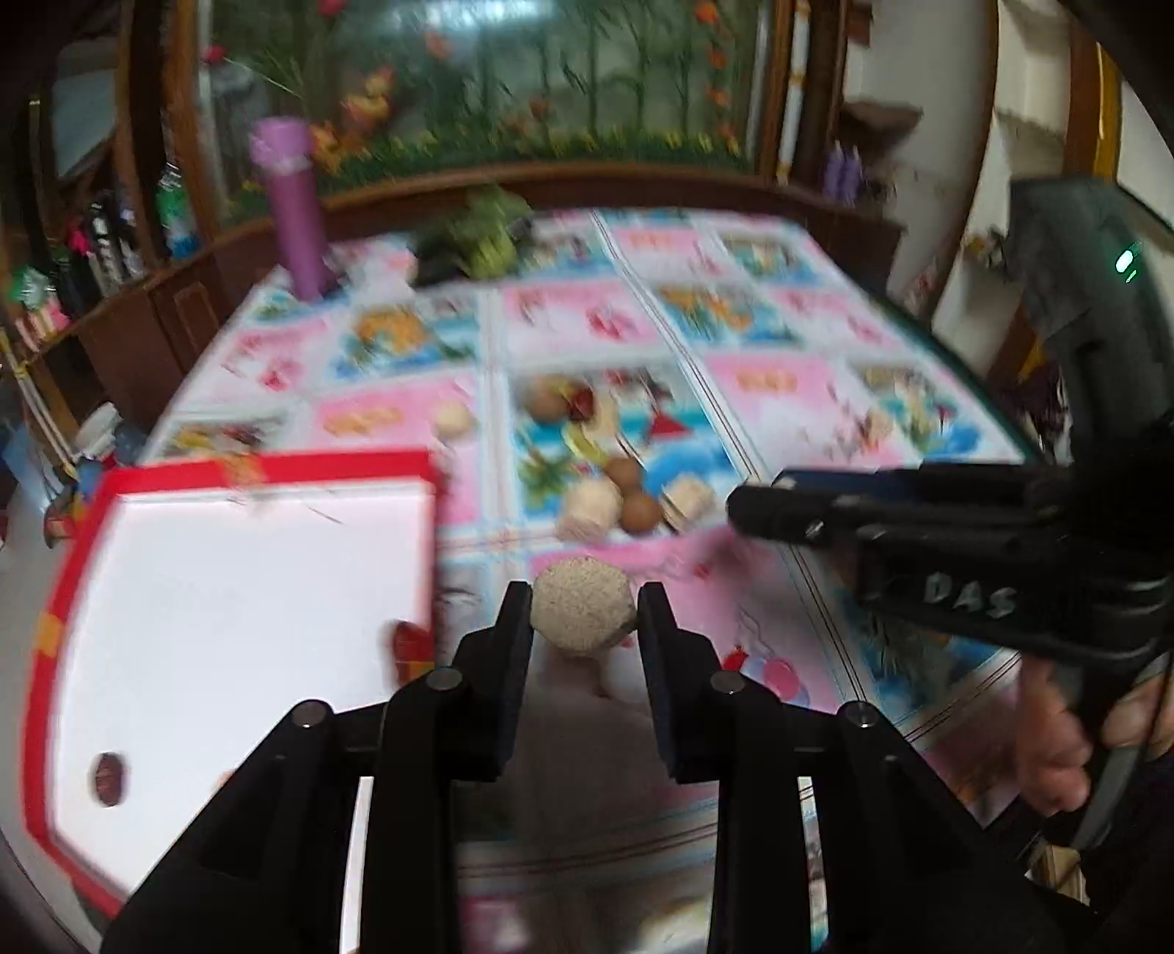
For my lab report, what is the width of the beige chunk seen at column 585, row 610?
0.026 m
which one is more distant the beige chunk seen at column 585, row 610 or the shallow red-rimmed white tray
The shallow red-rimmed white tray
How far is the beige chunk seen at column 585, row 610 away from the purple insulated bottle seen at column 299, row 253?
0.489 m
